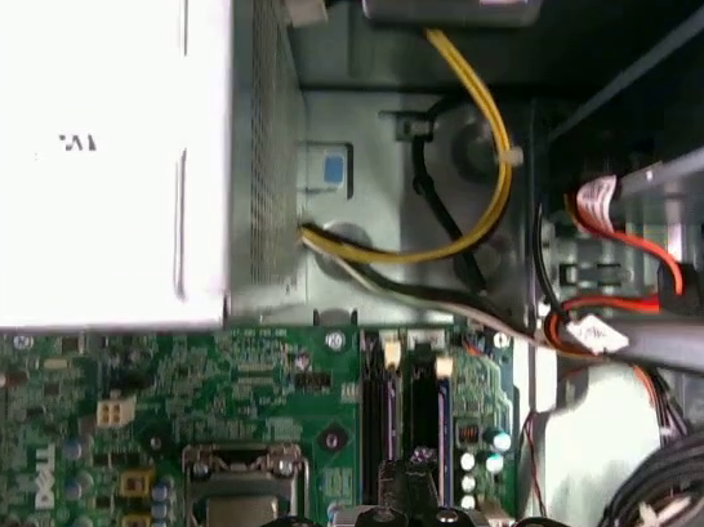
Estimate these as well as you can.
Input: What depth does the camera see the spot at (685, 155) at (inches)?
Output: approx. 5.4 in
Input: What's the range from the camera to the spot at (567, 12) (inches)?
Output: approx. 6.4 in
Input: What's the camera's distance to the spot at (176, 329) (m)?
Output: approx. 0.083 m
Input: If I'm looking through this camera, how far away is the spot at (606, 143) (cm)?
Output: approx. 17.8 cm
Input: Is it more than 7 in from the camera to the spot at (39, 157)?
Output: no
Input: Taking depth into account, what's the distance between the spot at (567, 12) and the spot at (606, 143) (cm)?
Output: approx. 4.6 cm
